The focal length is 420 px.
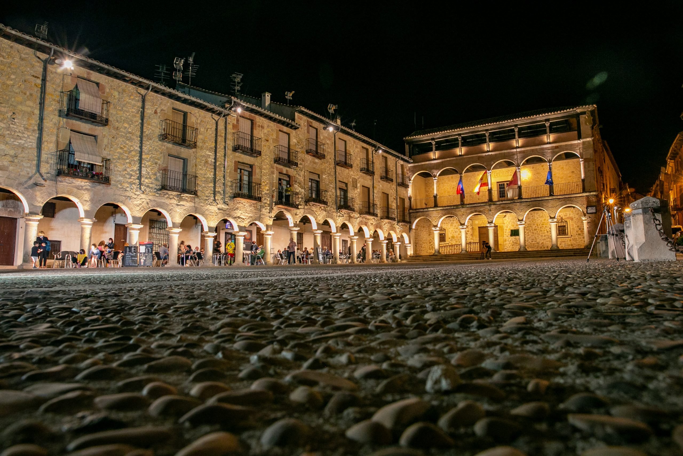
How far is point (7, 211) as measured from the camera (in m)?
17.1

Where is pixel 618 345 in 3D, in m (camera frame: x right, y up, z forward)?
(0.98, -0.41, 1.49)

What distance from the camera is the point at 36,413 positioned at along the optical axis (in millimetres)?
948

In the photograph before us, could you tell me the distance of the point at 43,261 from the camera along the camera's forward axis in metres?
15.7

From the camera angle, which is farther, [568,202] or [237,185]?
[568,202]

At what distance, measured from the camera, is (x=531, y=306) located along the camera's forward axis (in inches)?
100

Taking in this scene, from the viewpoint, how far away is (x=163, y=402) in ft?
3.18

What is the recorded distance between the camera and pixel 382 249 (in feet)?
102

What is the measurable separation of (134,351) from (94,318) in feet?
3.19

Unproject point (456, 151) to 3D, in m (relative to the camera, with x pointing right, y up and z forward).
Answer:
(8.86, 5.84, 32.41)

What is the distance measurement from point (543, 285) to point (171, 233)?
18123 mm

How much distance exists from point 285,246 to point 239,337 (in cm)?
2487

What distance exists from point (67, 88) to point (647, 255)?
19.5m

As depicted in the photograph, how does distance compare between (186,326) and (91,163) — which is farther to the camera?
(91,163)

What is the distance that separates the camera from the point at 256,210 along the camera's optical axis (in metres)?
22.7

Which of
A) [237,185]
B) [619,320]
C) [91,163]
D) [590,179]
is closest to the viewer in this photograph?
[619,320]

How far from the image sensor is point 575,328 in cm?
186

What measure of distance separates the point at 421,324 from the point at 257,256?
2094 centimetres

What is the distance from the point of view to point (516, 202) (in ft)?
98.5

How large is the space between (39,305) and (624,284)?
5.03 metres

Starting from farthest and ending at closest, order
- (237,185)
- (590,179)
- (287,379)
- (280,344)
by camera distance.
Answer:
1. (590,179)
2. (237,185)
3. (280,344)
4. (287,379)

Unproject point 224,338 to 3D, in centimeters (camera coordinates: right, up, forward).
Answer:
(-50, -48, 181)

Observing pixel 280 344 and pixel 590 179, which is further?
pixel 590 179
